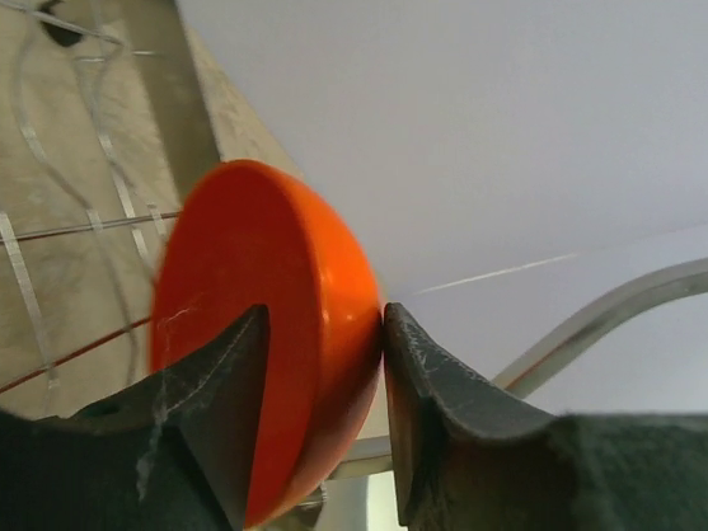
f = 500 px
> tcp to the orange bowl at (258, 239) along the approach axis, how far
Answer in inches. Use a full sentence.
Only counting the approach direction, the orange bowl at (258, 239) is forward of the fingertip plane by 1.3 inches.
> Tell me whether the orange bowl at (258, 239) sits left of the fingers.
yes
